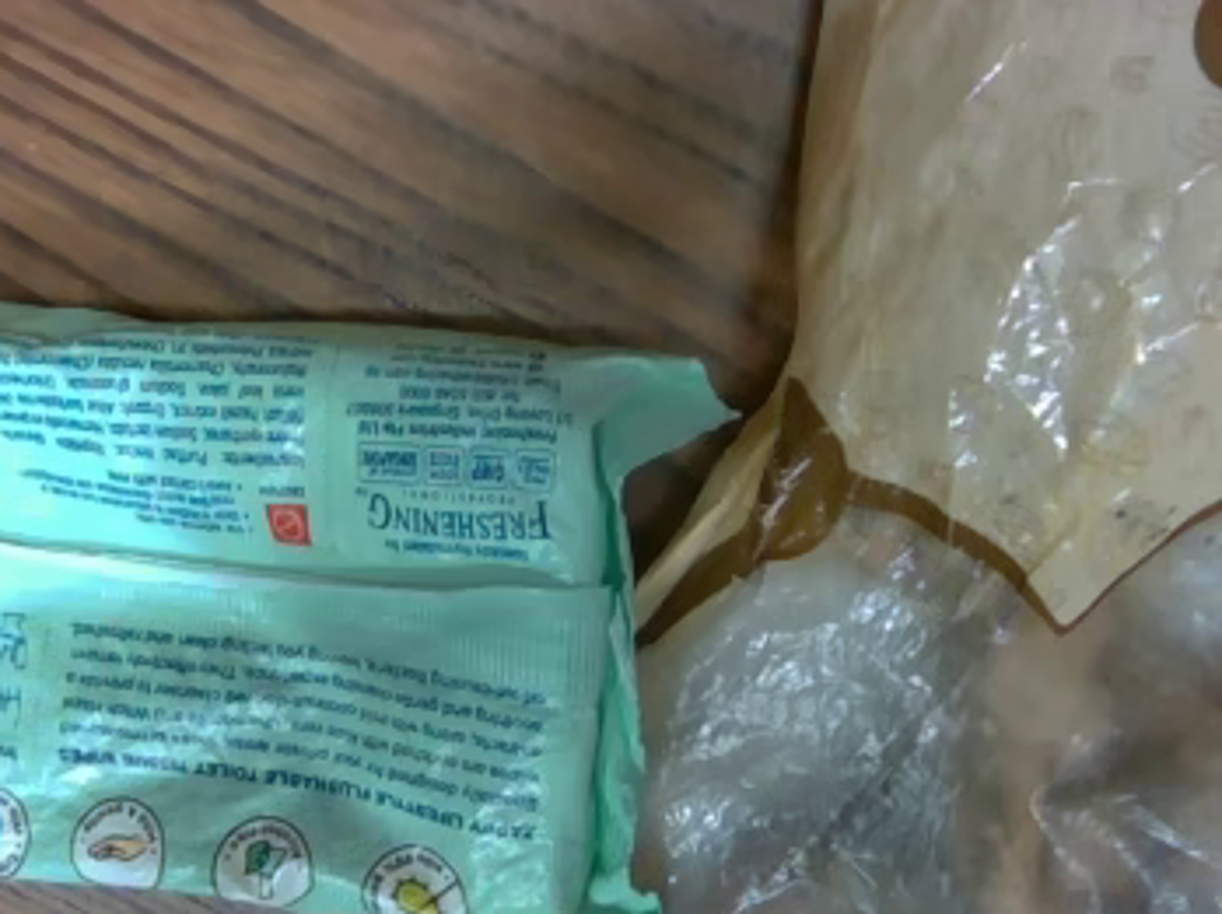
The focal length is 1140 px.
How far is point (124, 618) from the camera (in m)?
0.14
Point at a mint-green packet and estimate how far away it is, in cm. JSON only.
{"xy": [204, 562], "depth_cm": 13.3}
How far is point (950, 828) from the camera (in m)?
0.13
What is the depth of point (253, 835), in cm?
13.6
